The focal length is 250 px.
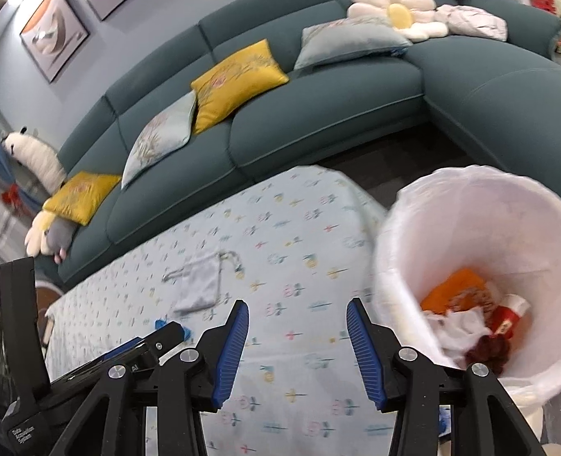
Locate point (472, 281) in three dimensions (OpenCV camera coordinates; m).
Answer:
(0.285, 0.075, 0.293)

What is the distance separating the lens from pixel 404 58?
2.326 ft

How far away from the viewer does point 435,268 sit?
0.32 metres

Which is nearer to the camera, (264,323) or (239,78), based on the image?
(264,323)

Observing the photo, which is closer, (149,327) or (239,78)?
(149,327)

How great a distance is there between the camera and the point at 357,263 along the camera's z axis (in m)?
0.26

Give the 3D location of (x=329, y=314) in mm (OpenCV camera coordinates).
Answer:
(47, 84, 236)

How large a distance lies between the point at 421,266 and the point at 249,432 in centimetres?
28.8

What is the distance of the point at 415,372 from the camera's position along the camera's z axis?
0.06 meters

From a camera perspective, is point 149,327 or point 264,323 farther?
point 149,327

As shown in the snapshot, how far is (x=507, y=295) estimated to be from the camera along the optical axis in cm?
25.2

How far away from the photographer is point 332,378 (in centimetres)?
19.4

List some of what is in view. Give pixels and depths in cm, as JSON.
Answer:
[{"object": "pouch", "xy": [200, 286], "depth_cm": 33.5}, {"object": "white-lined trash bin", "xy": [496, 272], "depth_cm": 27.9}]

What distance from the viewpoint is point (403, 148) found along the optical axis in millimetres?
957

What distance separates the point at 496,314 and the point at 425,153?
0.84 metres

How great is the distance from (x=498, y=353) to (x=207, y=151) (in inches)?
36.33

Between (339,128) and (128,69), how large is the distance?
4.460ft

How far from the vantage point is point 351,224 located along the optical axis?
0.962ft
